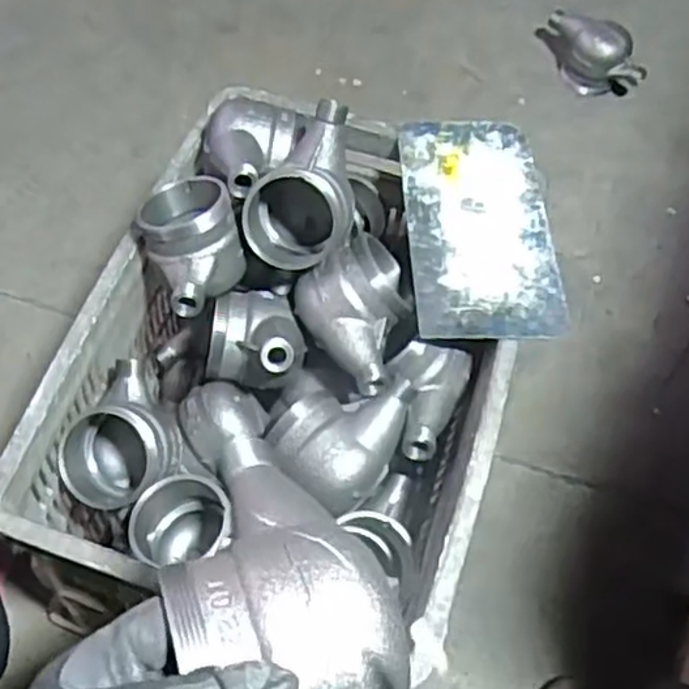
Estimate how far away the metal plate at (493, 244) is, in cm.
74.7
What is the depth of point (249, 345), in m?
0.69
